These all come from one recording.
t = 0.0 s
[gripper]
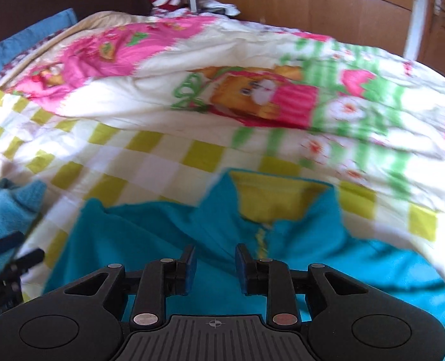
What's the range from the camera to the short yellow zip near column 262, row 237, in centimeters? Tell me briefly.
Approximately 24.4 cm.
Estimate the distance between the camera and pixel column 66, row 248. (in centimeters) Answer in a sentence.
I'd estimate 21.2 cm.
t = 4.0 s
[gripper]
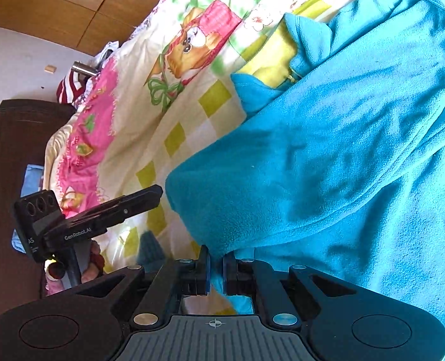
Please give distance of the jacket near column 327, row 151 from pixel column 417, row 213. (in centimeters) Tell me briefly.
Just about 9.8 cm.
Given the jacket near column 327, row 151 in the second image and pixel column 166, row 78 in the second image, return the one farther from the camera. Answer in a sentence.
The more distant is pixel column 166, row 78 in the second image.
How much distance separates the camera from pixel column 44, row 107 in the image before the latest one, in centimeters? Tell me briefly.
Depth: 45.0 cm.
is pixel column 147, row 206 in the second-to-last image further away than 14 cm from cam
Yes.
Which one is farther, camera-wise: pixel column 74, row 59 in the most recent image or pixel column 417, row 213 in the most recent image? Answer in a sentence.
Pixel column 74, row 59 in the most recent image sits farther back.
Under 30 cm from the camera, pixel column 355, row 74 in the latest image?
Yes.
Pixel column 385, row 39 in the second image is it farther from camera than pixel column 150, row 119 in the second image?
No.
